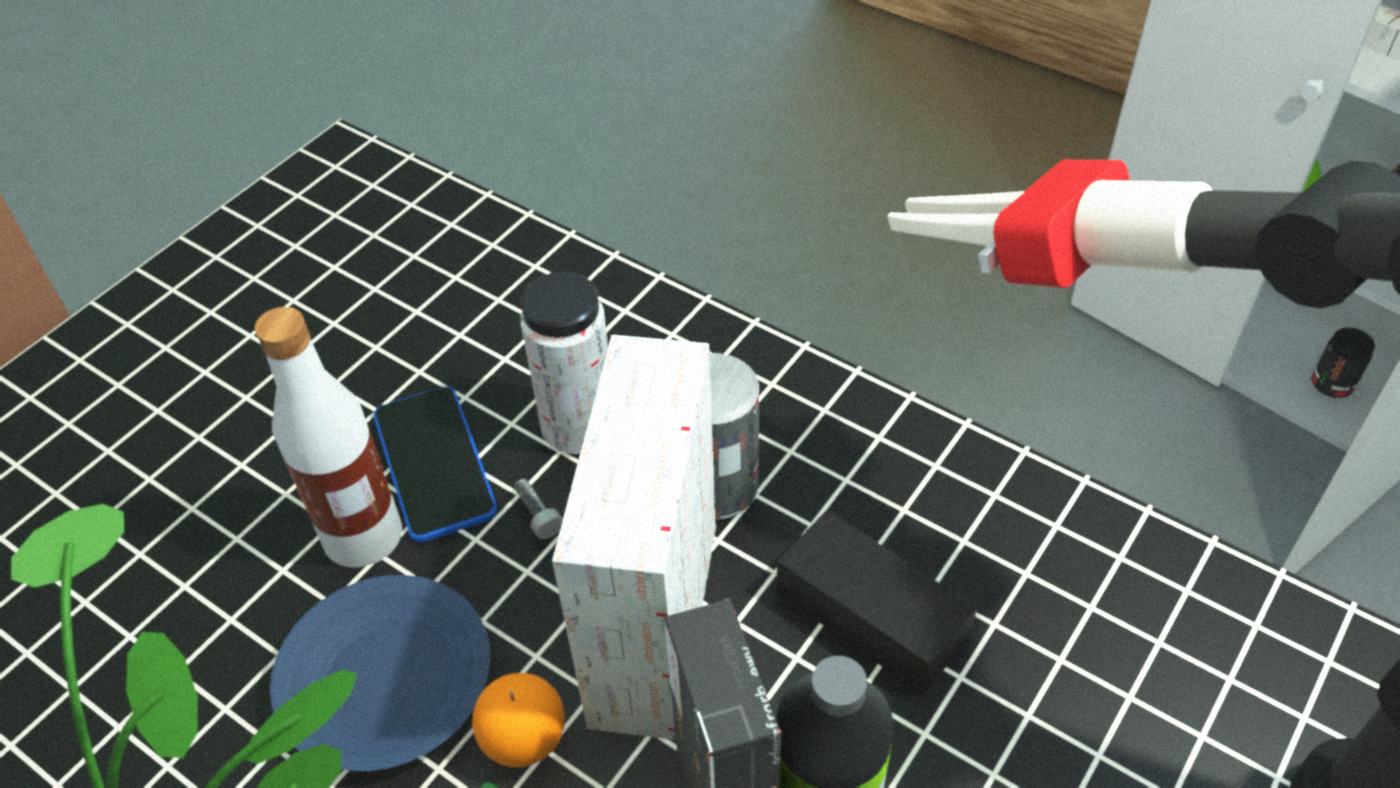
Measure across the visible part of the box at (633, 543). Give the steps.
True span ≈ 26.5 cm
Opposite edges: (602, 730), (668, 340)
Span in the image = √((668 − 602)² + (730 − 340)²) = 396 px
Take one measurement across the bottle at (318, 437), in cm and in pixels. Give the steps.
True span ≈ 5.8 cm
Opposite edges: (281, 451), (365, 421)
Span in the image = √((365 − 281)² + (451 − 421)²) = 89 px
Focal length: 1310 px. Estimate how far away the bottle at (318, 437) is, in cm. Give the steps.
Depth = focal length × true span ÷ span in the image = 1310 × 5.8 ÷ 89 = 85.4 cm
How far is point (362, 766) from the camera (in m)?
0.85
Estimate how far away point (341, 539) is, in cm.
94.6
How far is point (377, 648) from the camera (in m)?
0.92
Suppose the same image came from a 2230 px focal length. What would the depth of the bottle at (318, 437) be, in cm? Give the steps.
Depth = focal length × true span ÷ span in the image = 2230 × 5.8 ÷ 89 = 145.3 cm
